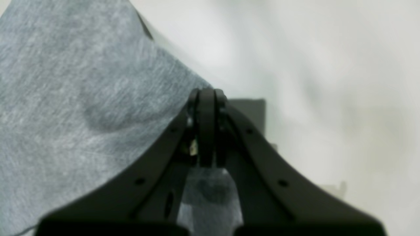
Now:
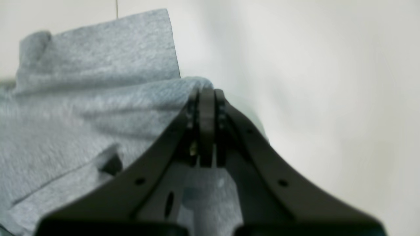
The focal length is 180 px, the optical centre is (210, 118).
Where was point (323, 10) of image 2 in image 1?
[388, 22]
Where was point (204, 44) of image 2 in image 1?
[214, 66]
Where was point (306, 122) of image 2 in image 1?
[345, 177]
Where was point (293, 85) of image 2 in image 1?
[332, 126]
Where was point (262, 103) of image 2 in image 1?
[288, 149]
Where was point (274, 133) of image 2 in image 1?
hidden
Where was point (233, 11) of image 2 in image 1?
[257, 20]
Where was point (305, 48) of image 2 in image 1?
[355, 76]
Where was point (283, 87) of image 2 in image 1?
[318, 128]
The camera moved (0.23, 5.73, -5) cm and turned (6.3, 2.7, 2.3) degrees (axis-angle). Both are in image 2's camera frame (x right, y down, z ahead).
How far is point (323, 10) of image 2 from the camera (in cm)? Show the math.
Same point in image 1: (388, 22)
Lens distortion: too large to triangulate
Depth by eye ≈ 20.0 cm
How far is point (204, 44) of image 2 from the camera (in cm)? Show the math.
Same point in image 1: (214, 66)
Lens distortion: small
Corrected for the turn = (214, 66) rotated by (-6.3, -2.7, -2.3) degrees = (204, 87)
Disparity in y = 87 − 44 = 43 px
Pixels from centre = 87 − 118 = -31 px
Depth = (focal length × move down − pixels from centre × move ahead) ÷ disparity = (180 × 5.73 − (-31) × (-5)) ÷ 43 = (1031.4 − 155) ÷ 43 = 876.4 ÷ 43 = 20.4 cm
